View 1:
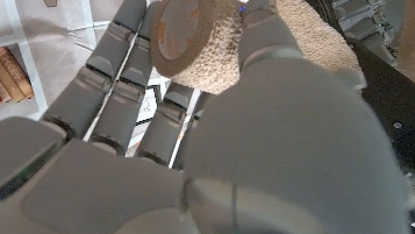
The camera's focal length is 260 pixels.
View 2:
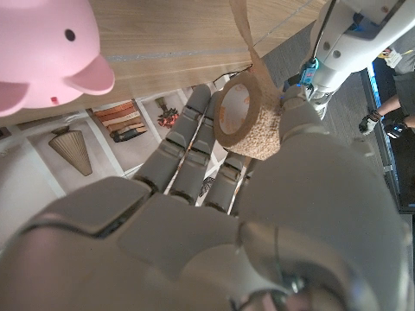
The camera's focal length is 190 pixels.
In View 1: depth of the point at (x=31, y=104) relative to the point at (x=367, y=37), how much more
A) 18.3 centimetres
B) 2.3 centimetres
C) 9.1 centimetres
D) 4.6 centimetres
A) 18.3 centimetres

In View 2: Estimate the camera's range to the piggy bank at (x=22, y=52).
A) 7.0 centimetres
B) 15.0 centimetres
B) 15.0 centimetres

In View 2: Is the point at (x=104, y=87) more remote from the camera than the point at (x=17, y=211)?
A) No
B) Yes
A) No

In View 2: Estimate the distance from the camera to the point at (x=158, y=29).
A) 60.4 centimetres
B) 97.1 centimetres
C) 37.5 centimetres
C) 37.5 centimetres

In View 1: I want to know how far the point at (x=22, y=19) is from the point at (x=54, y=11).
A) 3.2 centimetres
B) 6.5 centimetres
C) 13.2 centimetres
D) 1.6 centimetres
B) 6.5 centimetres

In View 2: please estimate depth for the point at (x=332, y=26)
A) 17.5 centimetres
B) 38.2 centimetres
A) 17.5 centimetres

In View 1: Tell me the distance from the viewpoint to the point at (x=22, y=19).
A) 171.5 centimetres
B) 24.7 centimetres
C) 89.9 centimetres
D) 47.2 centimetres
D) 47.2 centimetres

